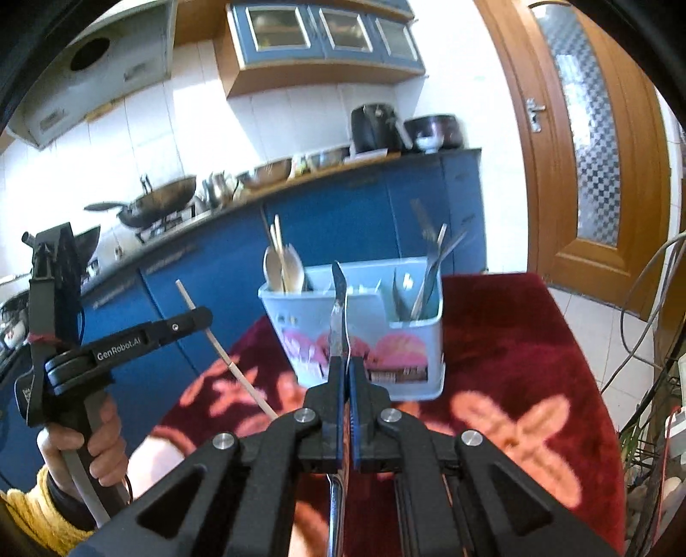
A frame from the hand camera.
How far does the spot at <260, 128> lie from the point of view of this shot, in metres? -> 1.028 metres
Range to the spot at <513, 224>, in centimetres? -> 125.2 centimetres
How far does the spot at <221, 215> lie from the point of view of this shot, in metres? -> 0.613 metres
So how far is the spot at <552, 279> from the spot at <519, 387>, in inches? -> 54.7 inches
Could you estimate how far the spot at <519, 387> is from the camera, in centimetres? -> 23.5 centimetres
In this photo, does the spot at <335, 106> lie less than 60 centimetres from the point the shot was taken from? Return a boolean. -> false
